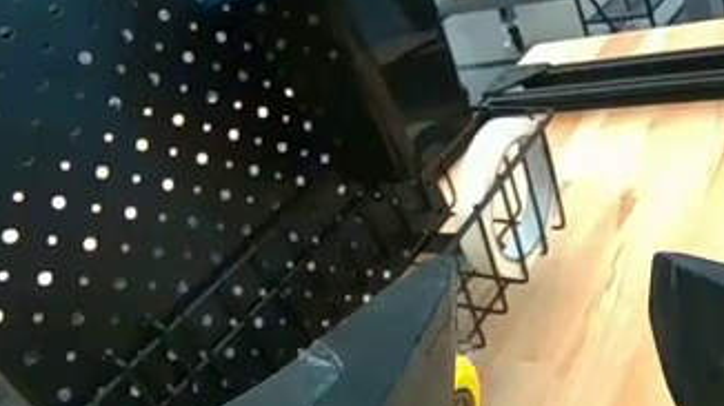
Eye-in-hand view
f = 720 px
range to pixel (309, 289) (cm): 48.5
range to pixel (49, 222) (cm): 37.7
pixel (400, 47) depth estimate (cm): 42.1
